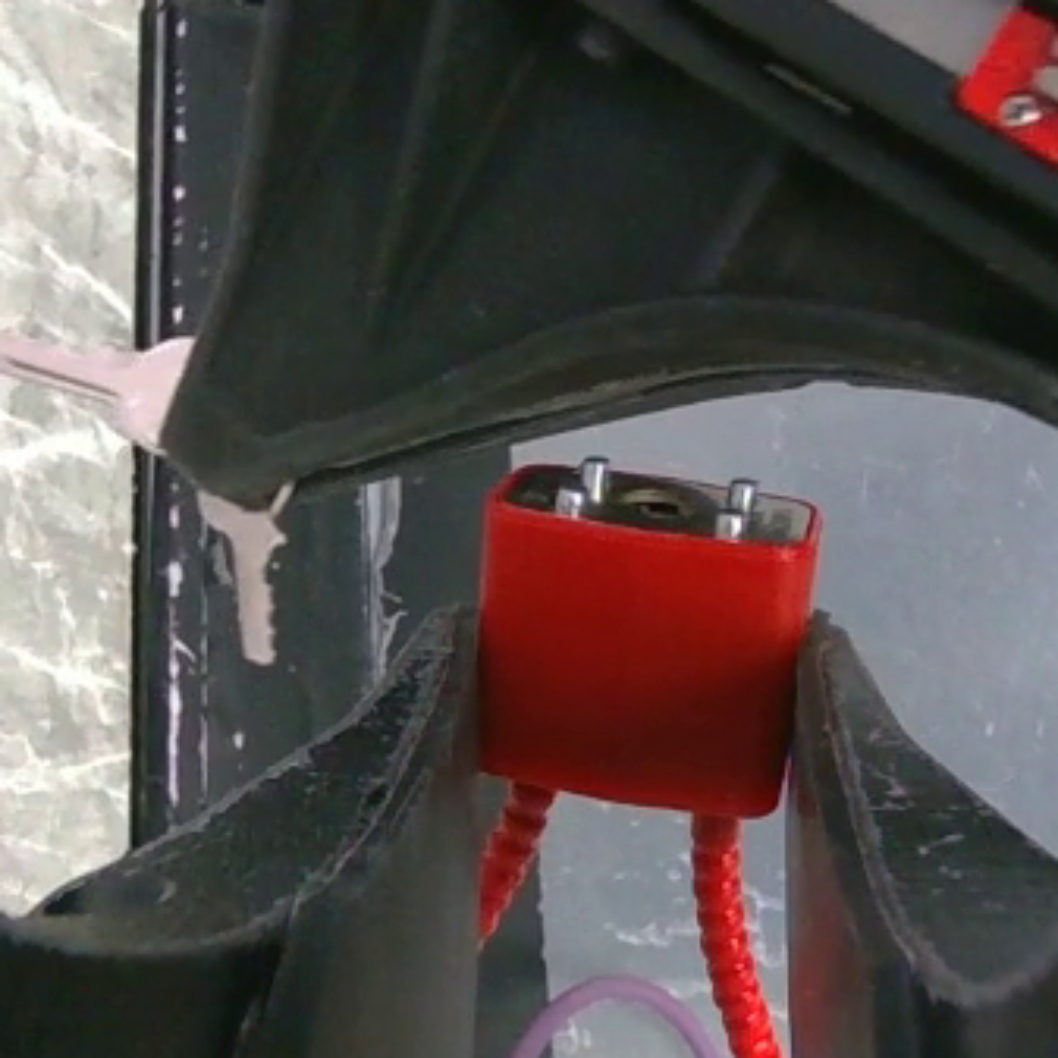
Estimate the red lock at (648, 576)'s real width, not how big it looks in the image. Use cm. roughly 3.1 cm
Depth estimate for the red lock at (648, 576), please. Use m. roughly 0.131 m
